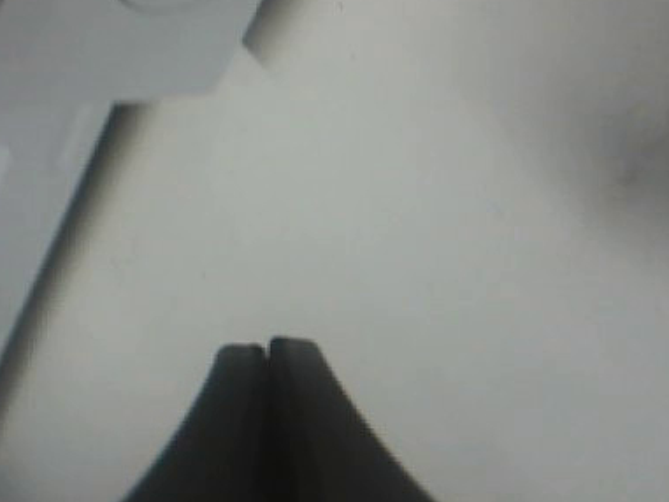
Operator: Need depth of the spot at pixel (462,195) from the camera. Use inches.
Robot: Approximately 7.7 inches.
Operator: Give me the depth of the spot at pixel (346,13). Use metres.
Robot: Around 0.210 metres.
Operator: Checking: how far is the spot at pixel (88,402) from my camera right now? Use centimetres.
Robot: Roughly 32.8 centimetres from the viewpoint.
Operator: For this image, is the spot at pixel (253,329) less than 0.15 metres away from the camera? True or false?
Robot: false
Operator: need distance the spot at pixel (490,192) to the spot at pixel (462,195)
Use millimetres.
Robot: roughly 7 millimetres
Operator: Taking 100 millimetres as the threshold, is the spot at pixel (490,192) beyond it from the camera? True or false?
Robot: true
